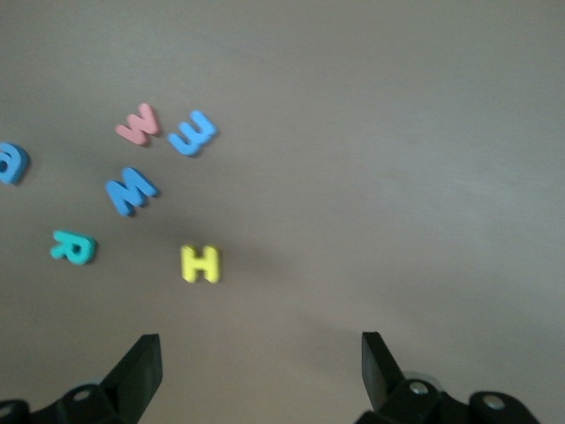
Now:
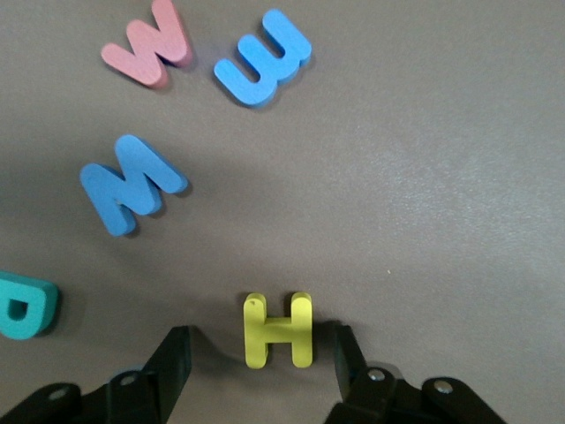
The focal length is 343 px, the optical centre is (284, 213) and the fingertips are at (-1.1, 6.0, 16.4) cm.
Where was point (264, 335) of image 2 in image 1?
[192, 265]
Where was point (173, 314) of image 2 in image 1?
[151, 255]
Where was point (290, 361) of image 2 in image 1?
[207, 279]
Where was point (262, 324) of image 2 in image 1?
[191, 259]
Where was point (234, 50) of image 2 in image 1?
[178, 129]
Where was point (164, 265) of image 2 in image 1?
[147, 231]
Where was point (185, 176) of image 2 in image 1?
[156, 187]
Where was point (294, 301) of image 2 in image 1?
[206, 249]
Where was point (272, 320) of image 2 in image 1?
[197, 258]
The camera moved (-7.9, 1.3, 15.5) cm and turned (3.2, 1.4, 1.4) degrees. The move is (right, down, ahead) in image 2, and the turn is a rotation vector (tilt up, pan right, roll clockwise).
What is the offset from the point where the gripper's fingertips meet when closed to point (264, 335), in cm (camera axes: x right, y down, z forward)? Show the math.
In image 1: (192, 265)
Lens distortion: small
With the camera's turn undone = (192, 265) rotated by (-3.2, -1.4, -1.4) degrees = (184, 288)
Shift in x = 184 − 264 = -80 px
Pixels from centre = 184 − 284 = -100 px
Depth = (focal length × move right − pixels from centre × move ahead) / shift = (343 × (-7.9) − (-100) × 15.5) / (-80) = (-2709.7 − (-1550)) / (-80) = -1159.7 / (-80) = 14.5 cm
Right of the camera = (x − centre x) × depth / focal length = (264 − 284) × 14.5 / 343 = -0.8 cm
Down from the camera = (y − centre y) × depth / focal length = (335 − 213) × 14.5 / 343 = 5.2 cm
From the fingertips = (right, down, depth) − fingertips = (-0.8, 5.2, 14.5) − (-1.1, 6.0, 16.4) = (0.3, -0.8, -1.9) cm
Would closing now pinch that exact spot? maybe
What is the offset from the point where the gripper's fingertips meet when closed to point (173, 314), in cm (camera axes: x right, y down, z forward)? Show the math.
In image 1: (151, 255)
Lens distortion: small
With the camera's turn undone = (151, 255) rotated by (-3.2, -1.4, -1.4) degrees = (141, 279)
Shift in y = 279 − 314 = -35 px
Pixels from centre = 279 − 213 = 66 px
Depth = (focal length × move down − pixels from centre × move ahead) / shift = (343 × 1.3 − 66 × 15.5) / (-35) = (445.9 − 1023) / (-35) = -577.1 / (-35) = 16.5 cm
Right of the camera = (x − centre x) × depth / focal length = (173 − 284) × 16.5 / 343 = -5.3 cm
Down from the camera = (y − centre y) × depth / focal length = (314 − 213) × 16.5 / 343 = 4.9 cm
From the fingertips = (right, down, depth) − fingertips = (-5.3, 4.9, 16.5) − (-1.1, 6.0, 16.4) = (-4.2, -1.1, 0.1) cm
Would closing now pinch that exact spot? maybe
